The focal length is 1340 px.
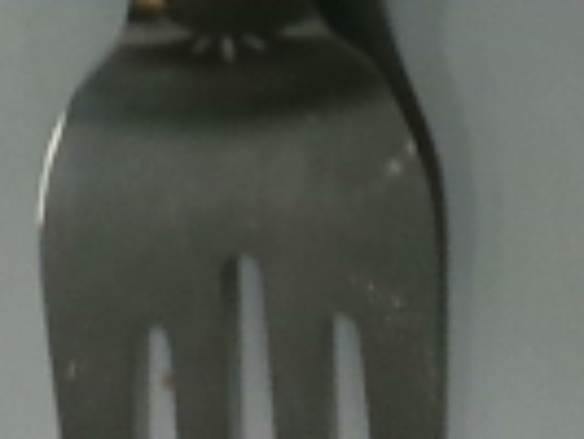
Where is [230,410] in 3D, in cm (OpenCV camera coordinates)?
(-0.7, 2.1, 15.1)

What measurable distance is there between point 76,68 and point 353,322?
0.132ft

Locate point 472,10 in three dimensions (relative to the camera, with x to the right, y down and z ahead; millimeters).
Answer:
(19, -21, 137)

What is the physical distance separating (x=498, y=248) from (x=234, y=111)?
3.4 cm

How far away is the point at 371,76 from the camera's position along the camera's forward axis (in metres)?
0.132

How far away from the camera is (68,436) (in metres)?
0.152

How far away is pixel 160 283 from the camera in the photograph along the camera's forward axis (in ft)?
0.469

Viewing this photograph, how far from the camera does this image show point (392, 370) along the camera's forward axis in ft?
0.488

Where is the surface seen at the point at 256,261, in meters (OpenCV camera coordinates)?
(-0.004, 0.004, 0.142)

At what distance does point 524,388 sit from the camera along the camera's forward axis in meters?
0.154

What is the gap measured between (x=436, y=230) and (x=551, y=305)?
18mm

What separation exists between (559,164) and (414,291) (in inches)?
0.81

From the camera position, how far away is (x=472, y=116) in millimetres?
141

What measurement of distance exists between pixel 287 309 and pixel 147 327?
15mm

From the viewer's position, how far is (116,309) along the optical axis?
0.473 ft

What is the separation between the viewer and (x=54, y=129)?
139 mm

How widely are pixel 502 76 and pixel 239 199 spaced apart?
0.030 m

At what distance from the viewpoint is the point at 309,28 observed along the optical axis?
0.125 meters
